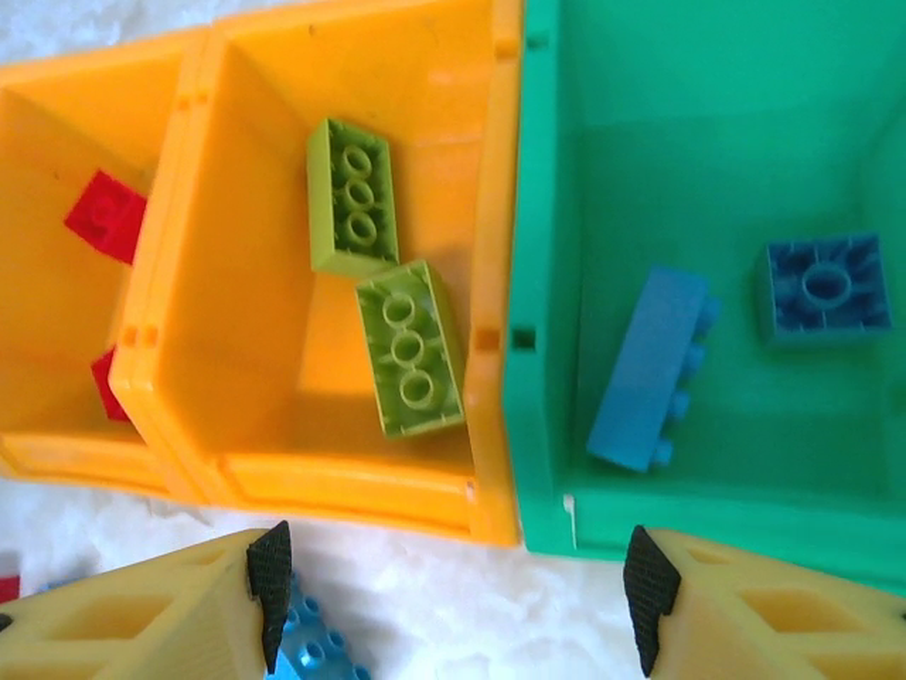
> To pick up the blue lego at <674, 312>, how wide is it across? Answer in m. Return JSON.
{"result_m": 0.021}
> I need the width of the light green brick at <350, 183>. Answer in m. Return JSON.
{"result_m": 0.036}
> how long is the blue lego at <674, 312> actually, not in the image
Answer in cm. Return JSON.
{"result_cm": 6.4}
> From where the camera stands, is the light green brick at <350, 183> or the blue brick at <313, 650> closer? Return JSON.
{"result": "blue brick"}
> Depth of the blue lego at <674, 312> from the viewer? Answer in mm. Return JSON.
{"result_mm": 175}
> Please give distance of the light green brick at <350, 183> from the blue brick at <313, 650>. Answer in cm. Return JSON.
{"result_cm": 18.1}
